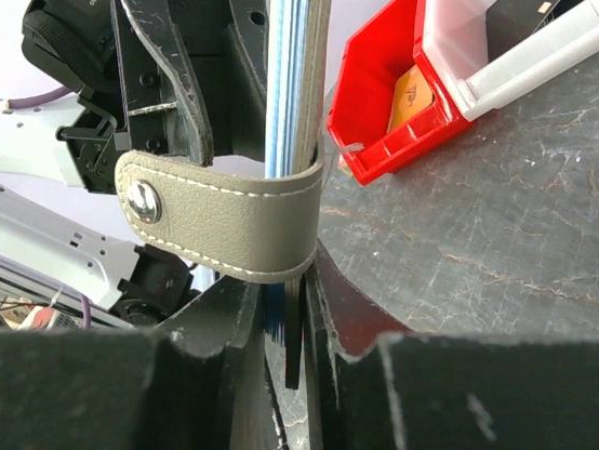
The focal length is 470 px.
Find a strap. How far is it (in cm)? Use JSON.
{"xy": [236, 222], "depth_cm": 9.3}
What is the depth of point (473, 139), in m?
0.38
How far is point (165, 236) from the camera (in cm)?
10.4
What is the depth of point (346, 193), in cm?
51.6
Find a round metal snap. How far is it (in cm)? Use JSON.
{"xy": [141, 196], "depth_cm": 10.3}
